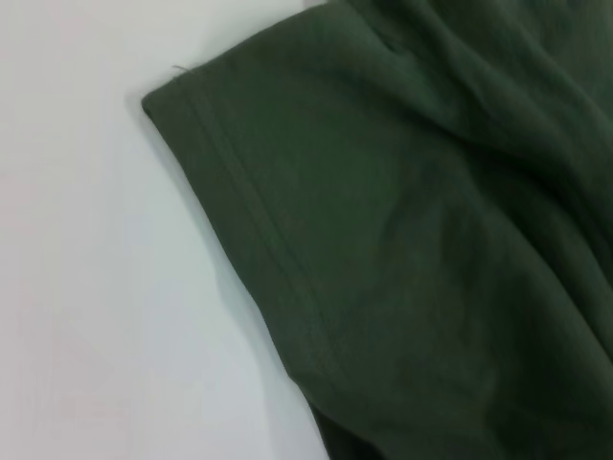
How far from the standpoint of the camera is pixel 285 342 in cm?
18.5

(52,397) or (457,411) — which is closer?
(52,397)

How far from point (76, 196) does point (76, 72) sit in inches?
1.57

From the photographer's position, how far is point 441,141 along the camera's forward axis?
0.20 meters

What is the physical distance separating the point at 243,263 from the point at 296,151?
0.04m

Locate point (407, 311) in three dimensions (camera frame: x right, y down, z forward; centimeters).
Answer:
(3.6, 2.6, 19.6)

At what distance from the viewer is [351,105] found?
196mm

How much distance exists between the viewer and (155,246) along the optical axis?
0.595 feet

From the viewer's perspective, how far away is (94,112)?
0.18 metres

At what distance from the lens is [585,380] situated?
7.43 inches

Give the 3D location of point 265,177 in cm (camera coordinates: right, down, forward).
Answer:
(-1.1, -1.8, 18.9)

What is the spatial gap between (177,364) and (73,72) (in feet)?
0.32

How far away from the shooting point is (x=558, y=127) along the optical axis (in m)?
0.19

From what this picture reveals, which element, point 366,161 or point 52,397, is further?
point 366,161

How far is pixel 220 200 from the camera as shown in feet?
0.61

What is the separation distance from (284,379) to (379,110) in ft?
0.31

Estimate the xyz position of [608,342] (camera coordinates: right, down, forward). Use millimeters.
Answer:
(102, 36, 196)

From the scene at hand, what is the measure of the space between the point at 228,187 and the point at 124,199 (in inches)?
1.26

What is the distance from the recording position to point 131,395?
0.567 feet

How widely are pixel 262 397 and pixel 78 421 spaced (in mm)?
54
